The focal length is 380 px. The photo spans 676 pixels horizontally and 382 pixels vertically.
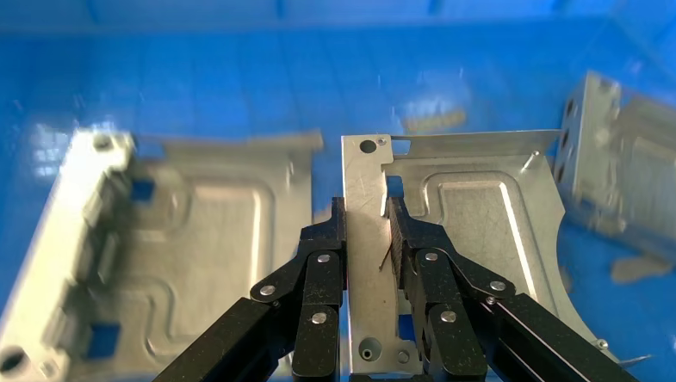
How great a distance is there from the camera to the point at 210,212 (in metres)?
0.237

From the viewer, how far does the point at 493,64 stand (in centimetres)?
35.2

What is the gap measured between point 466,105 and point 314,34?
154 millimetres

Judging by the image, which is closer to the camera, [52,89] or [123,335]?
[123,335]

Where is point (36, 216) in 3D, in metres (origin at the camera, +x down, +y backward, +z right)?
(0.016, -0.237, -0.191)

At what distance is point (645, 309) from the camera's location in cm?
23.8

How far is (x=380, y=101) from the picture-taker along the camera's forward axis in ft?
1.037

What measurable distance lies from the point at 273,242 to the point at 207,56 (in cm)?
19.3

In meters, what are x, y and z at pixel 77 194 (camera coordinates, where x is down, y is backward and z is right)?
(0.002, -0.206, -0.143)

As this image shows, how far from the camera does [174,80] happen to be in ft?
1.020

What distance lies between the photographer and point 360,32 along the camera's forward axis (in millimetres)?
361

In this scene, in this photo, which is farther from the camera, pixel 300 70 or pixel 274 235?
pixel 300 70

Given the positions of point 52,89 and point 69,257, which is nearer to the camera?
point 69,257

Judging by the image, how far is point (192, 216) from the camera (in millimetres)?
235

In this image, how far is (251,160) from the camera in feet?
0.831

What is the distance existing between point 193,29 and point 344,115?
0.167 m

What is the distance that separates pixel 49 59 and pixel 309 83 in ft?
0.701

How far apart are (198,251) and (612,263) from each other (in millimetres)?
274

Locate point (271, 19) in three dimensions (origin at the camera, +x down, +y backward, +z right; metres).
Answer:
(-0.158, -0.348, -0.061)

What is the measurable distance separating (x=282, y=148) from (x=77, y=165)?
12.1 centimetres

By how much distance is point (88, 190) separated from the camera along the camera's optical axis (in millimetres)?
208
